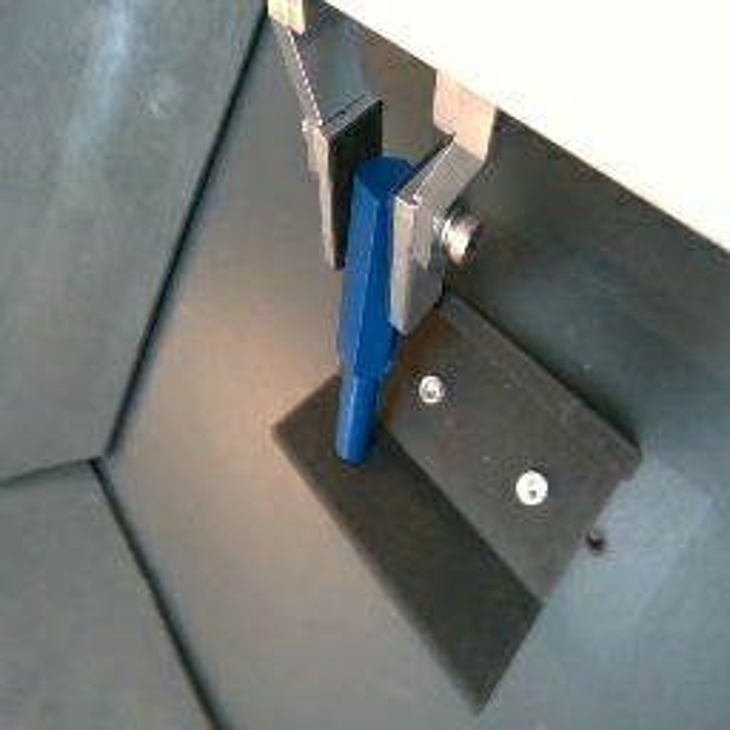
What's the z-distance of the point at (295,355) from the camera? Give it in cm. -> 24.9 cm, roughly.
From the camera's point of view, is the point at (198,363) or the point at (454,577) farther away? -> It would be the point at (198,363).
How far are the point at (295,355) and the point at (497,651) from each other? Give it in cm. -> ~14.8 cm
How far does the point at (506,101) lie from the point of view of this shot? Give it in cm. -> Roughly 6.9 cm.
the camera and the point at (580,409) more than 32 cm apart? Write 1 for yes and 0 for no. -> 0
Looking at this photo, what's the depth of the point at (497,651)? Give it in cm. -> 16.0 cm or so.
